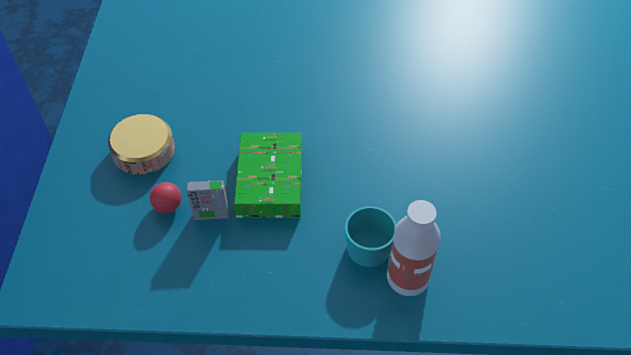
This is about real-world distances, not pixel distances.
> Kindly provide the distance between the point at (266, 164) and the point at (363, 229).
15.2 cm
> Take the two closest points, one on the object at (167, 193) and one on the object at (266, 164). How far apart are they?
7.0 cm
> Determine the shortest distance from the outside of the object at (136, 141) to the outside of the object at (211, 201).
8.5 cm
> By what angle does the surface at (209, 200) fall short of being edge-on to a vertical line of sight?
0 deg
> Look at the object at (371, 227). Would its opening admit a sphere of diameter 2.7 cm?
yes
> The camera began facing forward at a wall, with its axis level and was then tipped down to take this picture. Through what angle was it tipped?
53 deg
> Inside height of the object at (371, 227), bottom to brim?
4.4 cm
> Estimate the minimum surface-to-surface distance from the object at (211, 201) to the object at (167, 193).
1.6 cm
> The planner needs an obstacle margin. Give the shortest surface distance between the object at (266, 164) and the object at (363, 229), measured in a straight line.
6.6 cm
